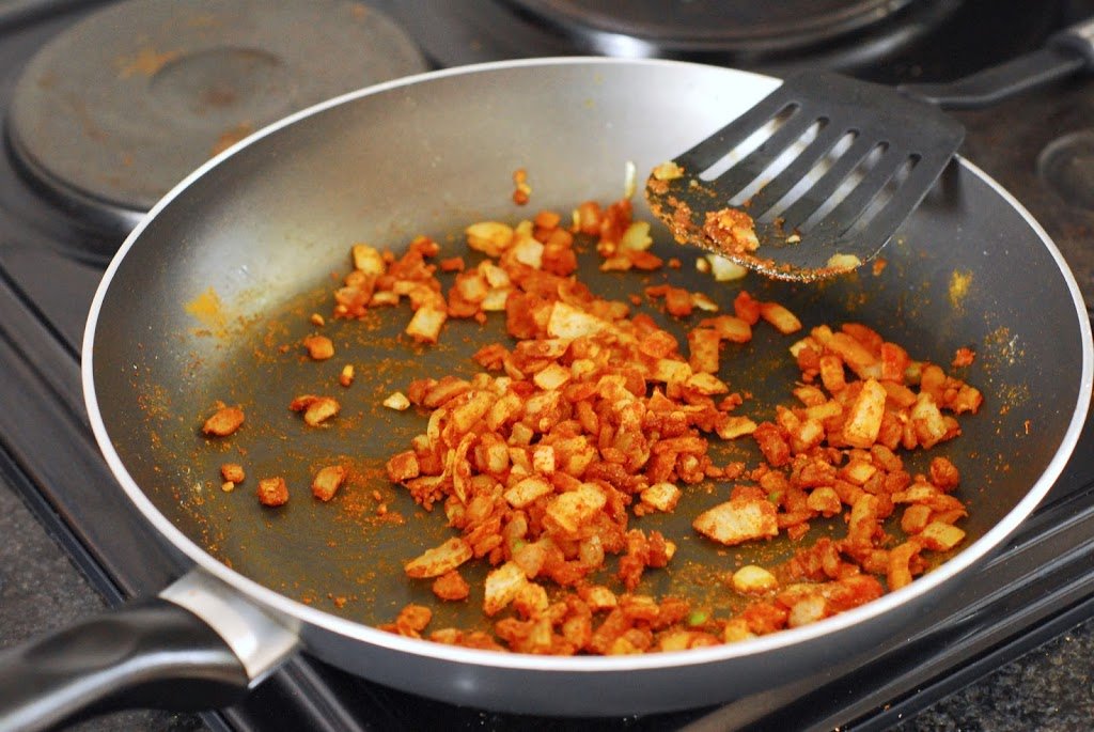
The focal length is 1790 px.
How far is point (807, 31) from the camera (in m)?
0.582
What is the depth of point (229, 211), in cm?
50.0
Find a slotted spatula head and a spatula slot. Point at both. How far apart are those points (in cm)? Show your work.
Slotted spatula head: at (808, 177), depth ≈ 51.7 cm
Spatula slot: at (744, 149), depth ≈ 51.8 cm
Difference in the image plane ≈ 2.0 cm
Depth difference = 51.8 − 51.7 = 0.1 cm
Total distance = √(difference in the image plane² + depth difference²) = √(2.0² + 0.1²) = 2.0 cm
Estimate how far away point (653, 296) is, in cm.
51.5
